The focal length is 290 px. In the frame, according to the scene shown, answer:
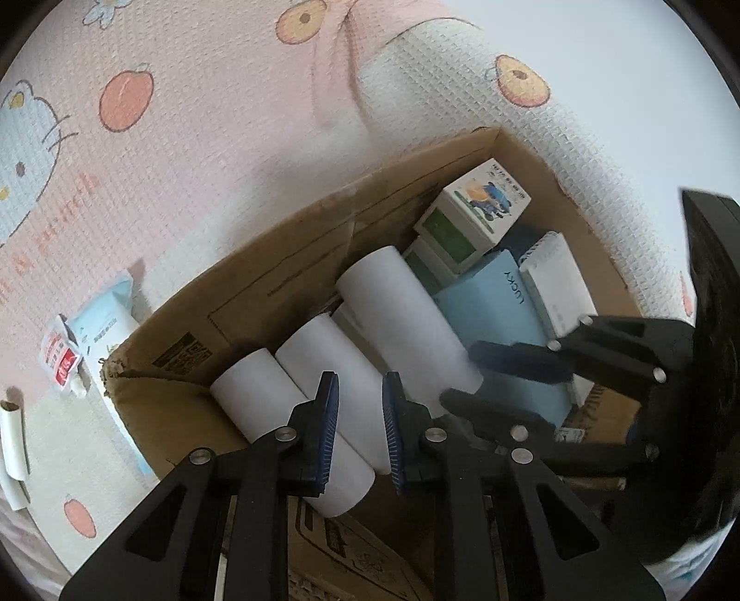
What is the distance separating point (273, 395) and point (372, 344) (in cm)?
6.6

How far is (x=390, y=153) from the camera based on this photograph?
0.944 feet

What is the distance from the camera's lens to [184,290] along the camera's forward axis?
0.273 feet

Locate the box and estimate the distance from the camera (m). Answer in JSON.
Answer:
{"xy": [278, 296], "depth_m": 0.128}

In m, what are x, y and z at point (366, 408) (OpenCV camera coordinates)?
(0.000, 0.054, 0.148)

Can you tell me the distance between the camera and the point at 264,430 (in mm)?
126

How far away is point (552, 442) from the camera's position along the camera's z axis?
0.090 metres

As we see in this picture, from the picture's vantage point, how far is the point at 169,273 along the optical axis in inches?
9.64

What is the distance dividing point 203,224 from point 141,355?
9.33 inches

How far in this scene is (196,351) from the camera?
0.350 feet

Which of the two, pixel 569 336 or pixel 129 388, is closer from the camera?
pixel 129 388

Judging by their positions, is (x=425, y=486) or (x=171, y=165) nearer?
(x=425, y=486)

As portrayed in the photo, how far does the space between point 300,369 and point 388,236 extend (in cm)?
9.5

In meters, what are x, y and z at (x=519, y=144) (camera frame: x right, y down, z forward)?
(0.124, -0.131, 0.176)

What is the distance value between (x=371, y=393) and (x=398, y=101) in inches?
10.42

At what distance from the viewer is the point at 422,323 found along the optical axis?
15.9cm

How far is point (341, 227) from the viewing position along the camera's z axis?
126 millimetres

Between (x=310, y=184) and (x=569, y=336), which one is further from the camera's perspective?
(x=310, y=184)
